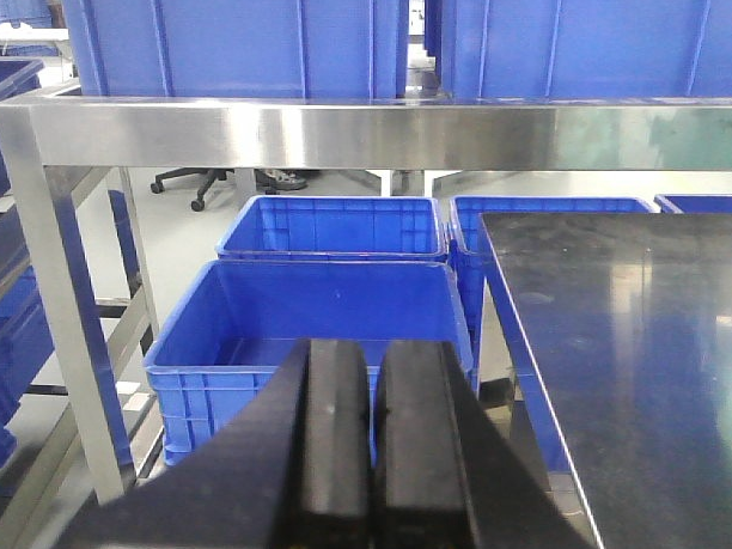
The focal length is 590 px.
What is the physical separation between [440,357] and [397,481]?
0.033 metres

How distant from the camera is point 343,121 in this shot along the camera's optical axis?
20.57 inches

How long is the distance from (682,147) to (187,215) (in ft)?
6.660

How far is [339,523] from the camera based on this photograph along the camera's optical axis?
0.259 feet

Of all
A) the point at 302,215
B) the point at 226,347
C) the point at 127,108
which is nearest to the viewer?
the point at 127,108

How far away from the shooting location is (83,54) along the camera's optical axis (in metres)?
0.551

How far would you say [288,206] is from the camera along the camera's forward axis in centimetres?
127.8

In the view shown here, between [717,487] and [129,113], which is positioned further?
[129,113]

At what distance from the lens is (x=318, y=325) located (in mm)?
1050

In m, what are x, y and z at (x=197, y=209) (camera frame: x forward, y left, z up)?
(2.339, 0.672, 0.258)

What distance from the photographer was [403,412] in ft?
0.305

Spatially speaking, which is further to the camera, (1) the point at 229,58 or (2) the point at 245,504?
(1) the point at 229,58

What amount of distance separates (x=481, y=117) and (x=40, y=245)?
44.1 cm

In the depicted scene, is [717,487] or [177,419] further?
[177,419]

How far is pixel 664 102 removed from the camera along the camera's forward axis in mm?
524

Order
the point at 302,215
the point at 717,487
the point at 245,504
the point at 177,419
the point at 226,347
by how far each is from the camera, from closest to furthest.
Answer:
the point at 245,504 < the point at 717,487 < the point at 177,419 < the point at 226,347 < the point at 302,215

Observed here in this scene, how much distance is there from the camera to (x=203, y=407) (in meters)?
0.764

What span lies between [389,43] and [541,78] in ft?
0.498

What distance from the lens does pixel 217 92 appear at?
564 millimetres

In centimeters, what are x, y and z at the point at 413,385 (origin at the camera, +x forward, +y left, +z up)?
(9.9, -0.8, -1.9)

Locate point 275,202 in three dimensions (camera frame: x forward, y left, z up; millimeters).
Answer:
(1274, 197, 156)

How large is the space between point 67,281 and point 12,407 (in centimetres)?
65.6

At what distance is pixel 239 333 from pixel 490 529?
100.7 cm
